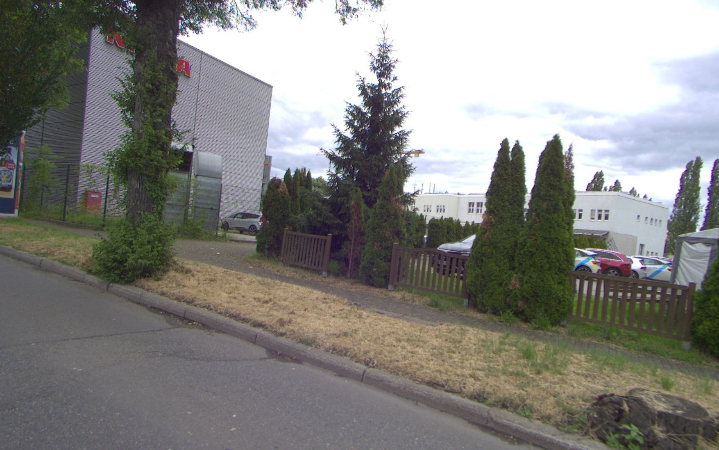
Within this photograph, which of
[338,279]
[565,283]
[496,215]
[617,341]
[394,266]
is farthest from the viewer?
[338,279]

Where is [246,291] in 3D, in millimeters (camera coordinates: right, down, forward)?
(-2003, 1126, 7185)

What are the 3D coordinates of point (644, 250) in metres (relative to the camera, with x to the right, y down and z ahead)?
(43.82, 3.71, 60.77)

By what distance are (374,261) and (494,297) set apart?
119 inches

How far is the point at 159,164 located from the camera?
7750 mm

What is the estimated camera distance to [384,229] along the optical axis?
9908 mm

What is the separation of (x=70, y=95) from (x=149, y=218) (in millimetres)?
23913

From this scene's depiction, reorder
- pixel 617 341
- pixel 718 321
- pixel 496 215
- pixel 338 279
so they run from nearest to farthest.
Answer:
pixel 718 321
pixel 617 341
pixel 496 215
pixel 338 279

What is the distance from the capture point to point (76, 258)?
9.00m

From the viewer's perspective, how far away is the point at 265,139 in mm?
36427

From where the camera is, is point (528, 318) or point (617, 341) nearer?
point (617, 341)

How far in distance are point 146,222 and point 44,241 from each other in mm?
6023

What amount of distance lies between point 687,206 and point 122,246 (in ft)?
311

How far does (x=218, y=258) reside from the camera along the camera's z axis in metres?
13.2

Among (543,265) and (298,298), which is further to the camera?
(543,265)

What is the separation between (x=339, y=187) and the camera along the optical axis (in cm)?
1213

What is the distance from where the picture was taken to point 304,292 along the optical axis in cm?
774

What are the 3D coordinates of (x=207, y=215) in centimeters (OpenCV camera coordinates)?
(-763, -47, 2060)

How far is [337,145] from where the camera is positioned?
42.4 ft

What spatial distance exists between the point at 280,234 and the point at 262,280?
458 centimetres

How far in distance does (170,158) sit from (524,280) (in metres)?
7.22

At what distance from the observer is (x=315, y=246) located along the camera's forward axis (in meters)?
13.0

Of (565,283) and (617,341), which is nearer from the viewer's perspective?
(617,341)
